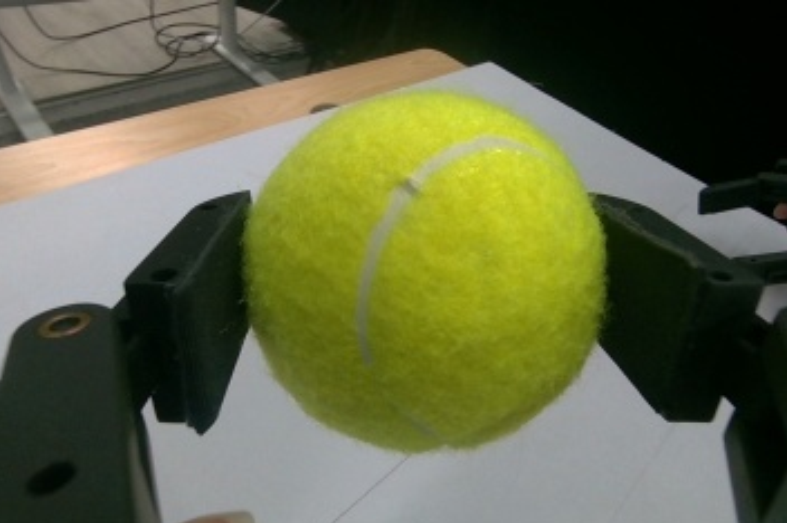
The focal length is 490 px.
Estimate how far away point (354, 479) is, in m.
0.241
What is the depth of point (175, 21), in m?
2.165
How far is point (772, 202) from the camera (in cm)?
37.2
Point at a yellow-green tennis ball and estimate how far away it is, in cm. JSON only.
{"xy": [425, 242], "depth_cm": 7.6}
